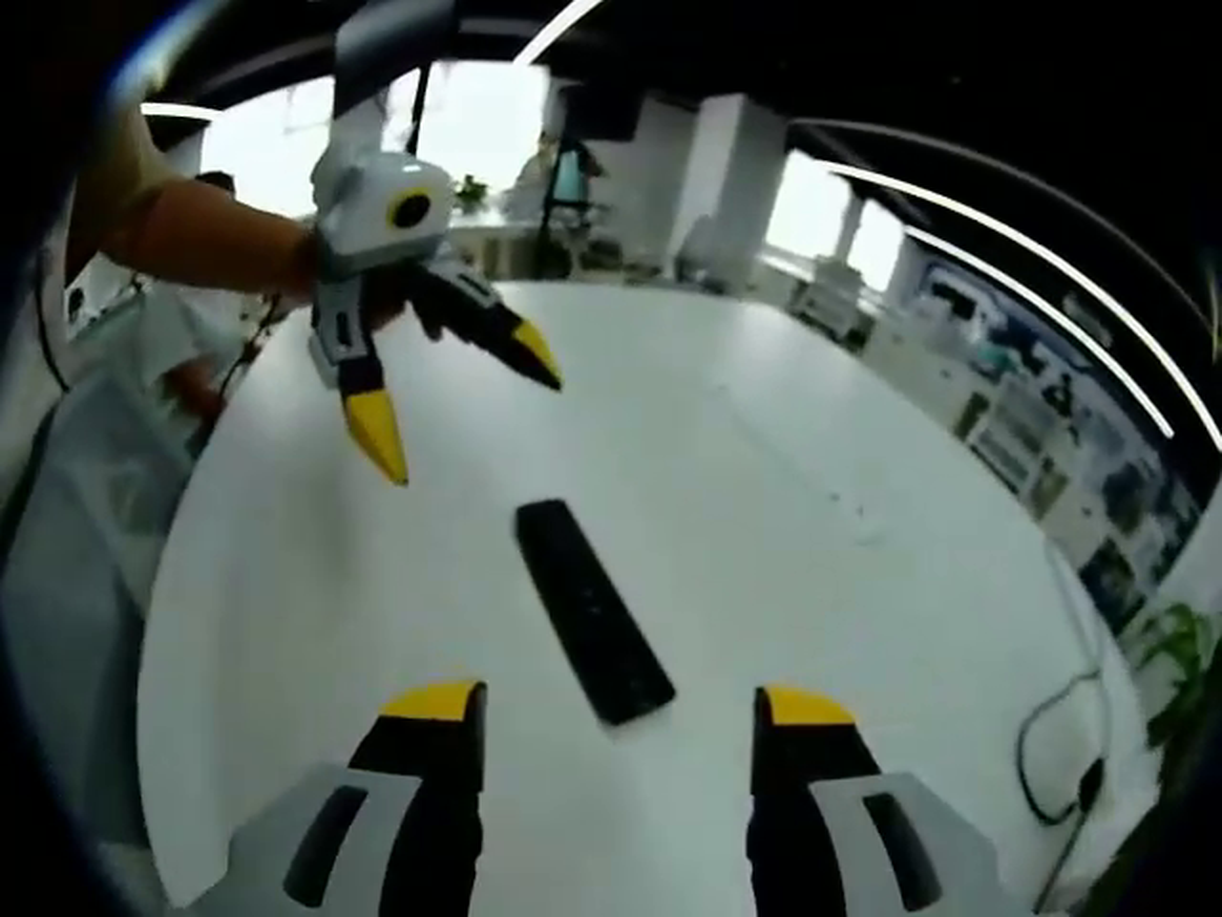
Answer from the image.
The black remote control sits 7.3 inches from the camera.
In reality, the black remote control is 1.6 inches wide.
